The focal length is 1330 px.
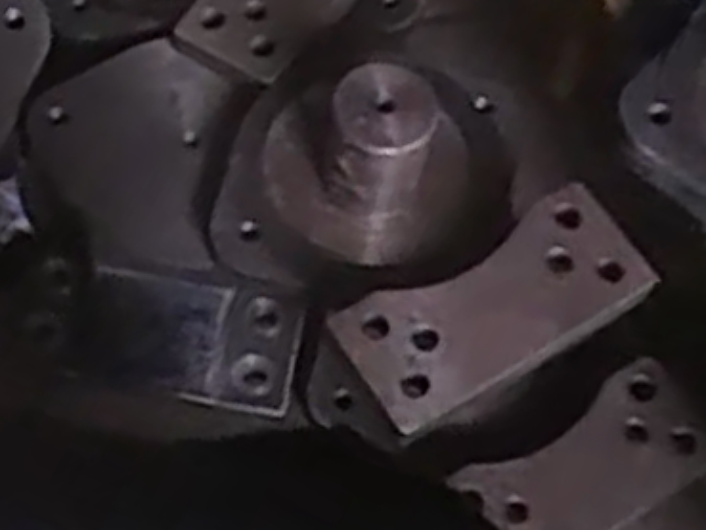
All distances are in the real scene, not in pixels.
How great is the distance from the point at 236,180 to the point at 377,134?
0.093m

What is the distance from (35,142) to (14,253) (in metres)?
0.060

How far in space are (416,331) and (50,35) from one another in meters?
0.275

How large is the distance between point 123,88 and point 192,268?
11.0 centimetres

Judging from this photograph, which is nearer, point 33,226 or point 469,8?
point 33,226

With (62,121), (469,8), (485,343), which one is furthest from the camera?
(469,8)

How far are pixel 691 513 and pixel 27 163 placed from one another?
0.384m

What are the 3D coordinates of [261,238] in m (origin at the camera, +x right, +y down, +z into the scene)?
(-0.045, -0.013, 0.654)

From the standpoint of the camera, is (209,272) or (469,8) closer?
(209,272)

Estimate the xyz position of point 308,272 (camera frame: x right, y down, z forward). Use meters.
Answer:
(-0.021, 0.004, 0.645)

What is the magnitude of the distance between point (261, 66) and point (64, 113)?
10.6 centimetres

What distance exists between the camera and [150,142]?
0.687 metres

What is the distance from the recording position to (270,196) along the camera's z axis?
2.172 feet

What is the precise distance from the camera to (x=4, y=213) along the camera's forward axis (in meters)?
0.704

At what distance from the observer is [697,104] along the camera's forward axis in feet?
2.016

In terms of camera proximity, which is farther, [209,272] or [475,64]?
[475,64]

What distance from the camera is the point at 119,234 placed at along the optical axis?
673 millimetres

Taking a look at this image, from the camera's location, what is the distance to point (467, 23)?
82.7cm

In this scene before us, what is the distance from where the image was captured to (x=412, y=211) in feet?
2.151

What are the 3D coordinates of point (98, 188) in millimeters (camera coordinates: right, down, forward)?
(-132, -40, 685)

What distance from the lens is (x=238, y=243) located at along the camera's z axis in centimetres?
65.0

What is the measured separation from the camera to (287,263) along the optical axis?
2.133ft

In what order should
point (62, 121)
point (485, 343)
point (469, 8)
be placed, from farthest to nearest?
point (469, 8) → point (62, 121) → point (485, 343)
